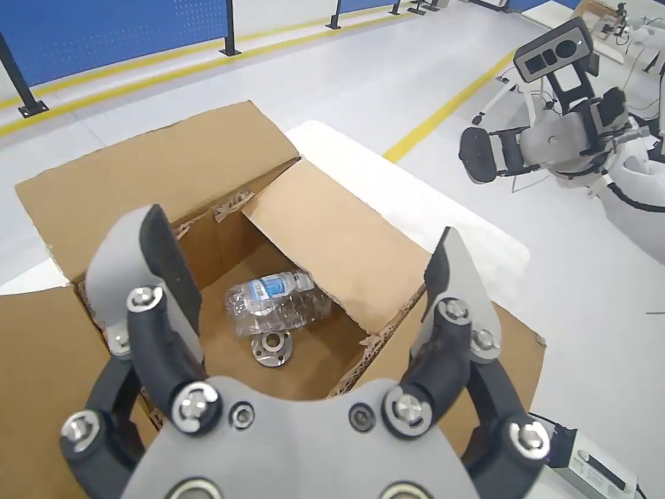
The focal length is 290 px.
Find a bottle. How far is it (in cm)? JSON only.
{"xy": [278, 302], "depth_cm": 38.6}
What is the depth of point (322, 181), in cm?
39.3
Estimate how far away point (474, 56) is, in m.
3.12
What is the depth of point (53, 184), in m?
0.29
